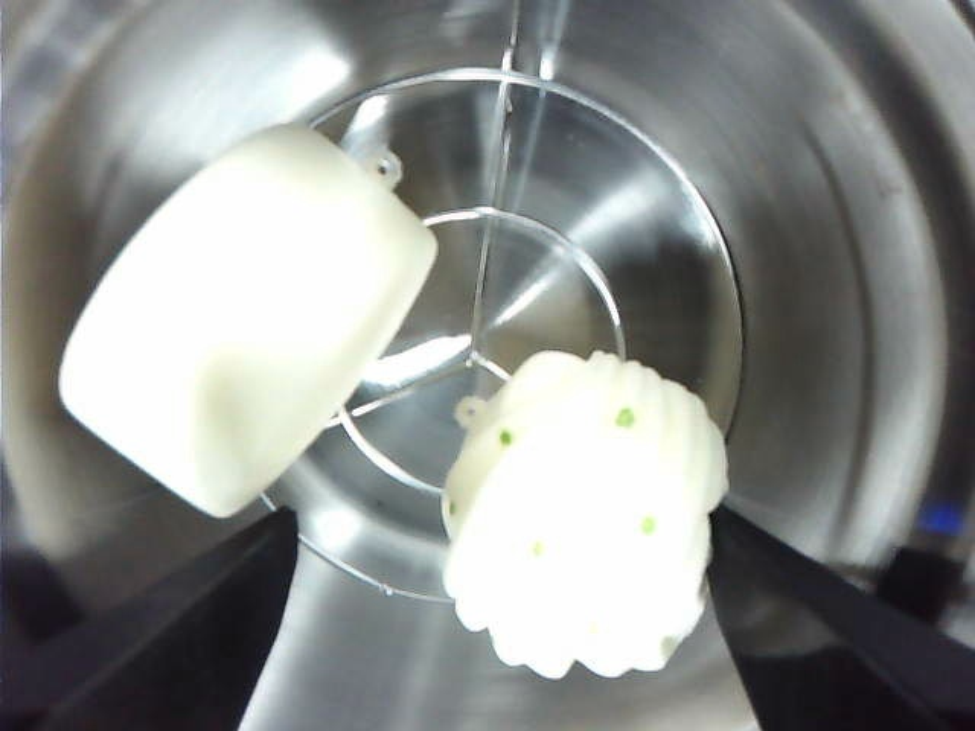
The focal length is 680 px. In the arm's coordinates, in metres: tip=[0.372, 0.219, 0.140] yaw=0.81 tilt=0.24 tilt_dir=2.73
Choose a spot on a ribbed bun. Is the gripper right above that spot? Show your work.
Ribbed bun: pixel (588, 510)
Spot straight below the gripper: (505, 528)
Error right in the picture ≈ 0.013 m
Error up in the picture ≈ 0.008 m
Picture right, in the arm's axes = (cos(yaw), sin(yaw)) = (cos(0.81), sin(0.81)) = (0.689, 0.724)
Picture up, in the arm's axes = (-sin(yaw), cos(yaw)) = (-0.724, 0.689)
Move = error right × picture right + error up × picture up = 0.013 × (0.689, 0.724) + 0.008 × (-0.724, 0.689) = (0.003, 0.015) m
New position = tip + move = (0.372, 0.219) + (0.003, 0.015) = (0.375, 0.234) m
Length of the move = √(0.003² + 0.015²) = 0.015 m
Lined up (within 0.02 m)? 0.015 < 0.02, so yes
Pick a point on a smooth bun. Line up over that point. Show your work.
Smooth bun: pixel (242, 334)
Spot straight below the gripper: (505, 528)
Error right in the picture ≈ -0.037 m
Error up in the picture ≈ 0.037 m
Picture right, in the arm's axes = (cos(yaw), sin(yaw)) = (cos(0.81), sin(0.81)) = (0.689, 0.724)
Picture up, in the arm's axes = (-sin(yaw), cos(yaw)) = (-0.724, 0.689)
Move = error right × picture right + error up × picture up = -0.037 × (0.689, 0.724) + 0.037 × (-0.724, 0.689) = (-0.052, -0.001) m
New position = tip + move = (0.372, 0.219) + (-0.052, -0.001) = (0.320, 0.218) m
Length of the move = √((-0.052)² + (-0.001)²) = 0.052 m
Lined up already (within 0.02 m)? 0.052 ≥ 0.02, so no
